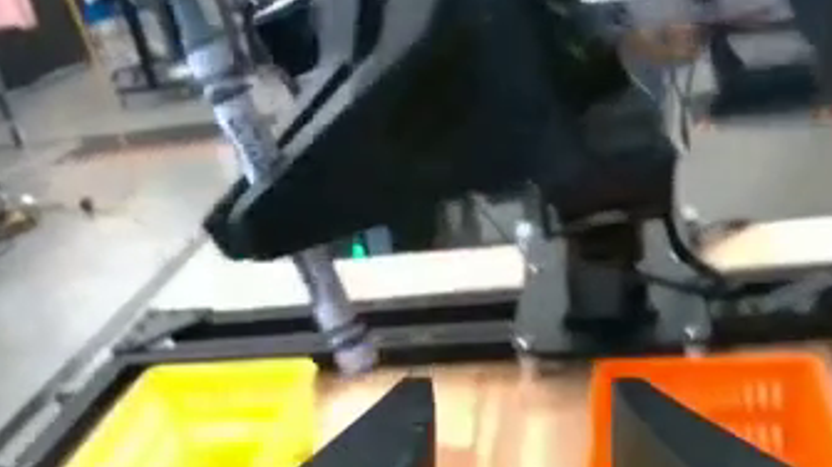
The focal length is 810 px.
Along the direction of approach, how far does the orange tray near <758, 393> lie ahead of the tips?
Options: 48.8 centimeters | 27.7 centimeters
27.7 centimeters

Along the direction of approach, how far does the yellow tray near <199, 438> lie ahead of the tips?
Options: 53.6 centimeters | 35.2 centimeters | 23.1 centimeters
35.2 centimeters

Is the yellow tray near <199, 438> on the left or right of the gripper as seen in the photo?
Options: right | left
left

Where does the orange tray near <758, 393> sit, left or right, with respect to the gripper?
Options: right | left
right

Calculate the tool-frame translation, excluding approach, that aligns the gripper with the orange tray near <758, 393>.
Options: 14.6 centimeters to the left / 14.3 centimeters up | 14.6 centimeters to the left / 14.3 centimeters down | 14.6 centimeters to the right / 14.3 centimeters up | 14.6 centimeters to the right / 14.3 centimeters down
14.6 centimeters to the right / 14.3 centimeters down

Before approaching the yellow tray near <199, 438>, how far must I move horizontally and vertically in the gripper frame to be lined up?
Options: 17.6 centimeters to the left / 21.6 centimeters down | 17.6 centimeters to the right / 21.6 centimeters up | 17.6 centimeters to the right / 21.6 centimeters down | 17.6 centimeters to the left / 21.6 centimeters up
17.6 centimeters to the left / 21.6 centimeters down

